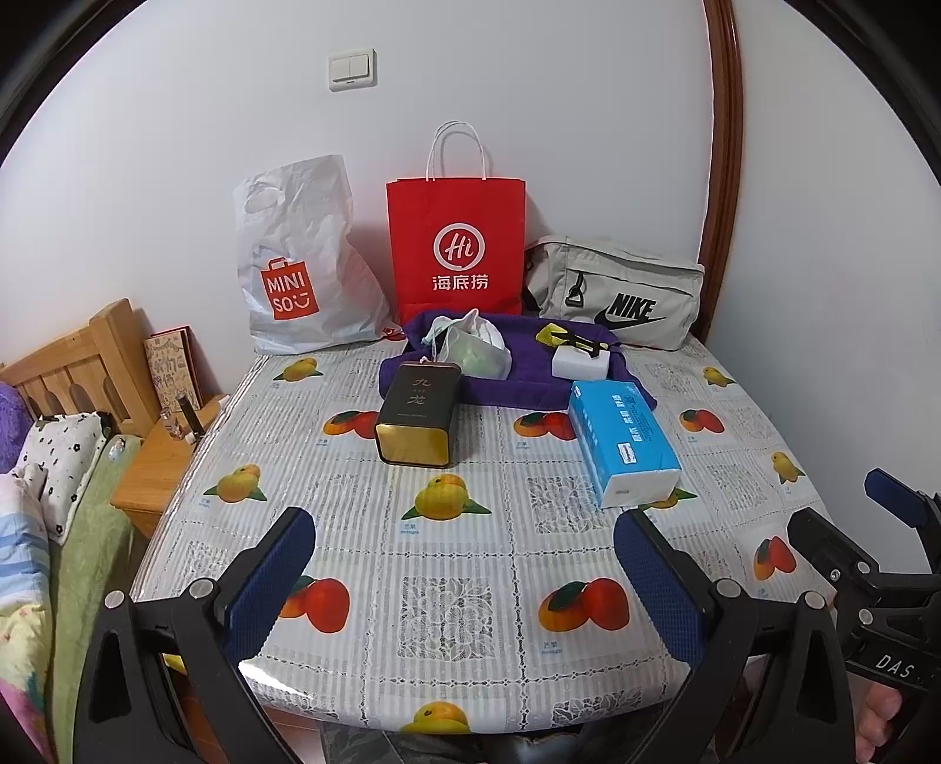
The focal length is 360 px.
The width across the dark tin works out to 7.9 cm.
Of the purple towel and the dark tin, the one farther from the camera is the purple towel.
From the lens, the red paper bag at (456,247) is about 56.6 cm away.
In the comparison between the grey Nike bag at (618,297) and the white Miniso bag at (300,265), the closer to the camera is the white Miniso bag.
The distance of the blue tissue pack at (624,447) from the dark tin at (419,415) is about 21.5 cm.
